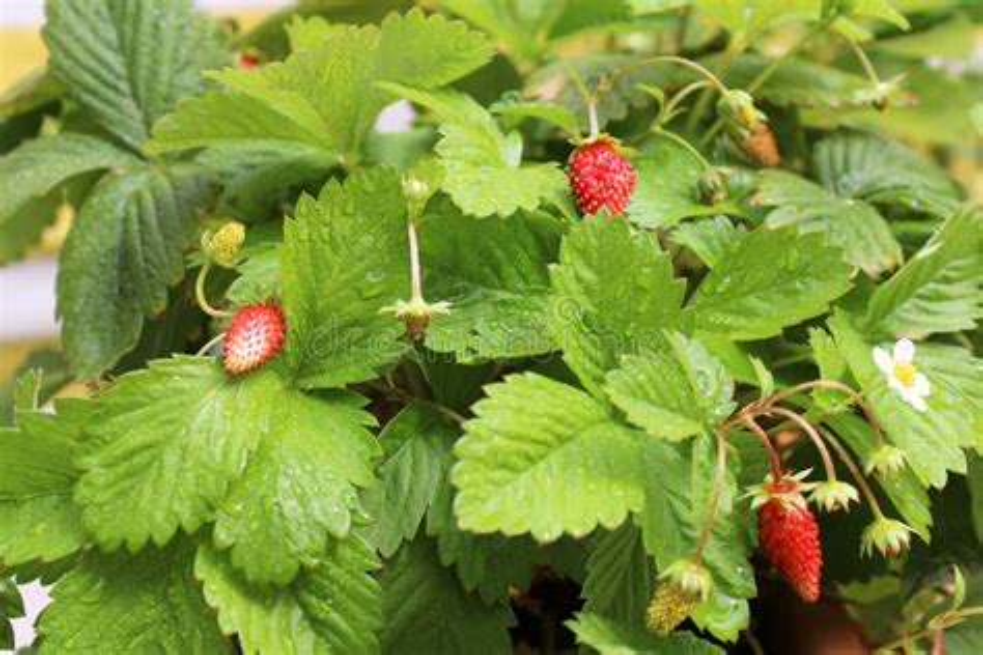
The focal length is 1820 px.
(1) distance camera the white strawberry flower seen at column 903, row 374
[a] 137.5 cm [b] 30.6 cm [c] 291.4 cm [d] 64.8 cm
Solution: [b] 30.6 cm
(2) Distance from the white strawberry flower seen at column 903, row 374 to the red strawberry fruit seen at column 791, row 537?
[a] 3.6 cm [b] 2.1 cm
Solution: [a] 3.6 cm
(3) So how far is the point at column 372, row 345 from the point at column 312, row 278?
Solution: 1.5 cm
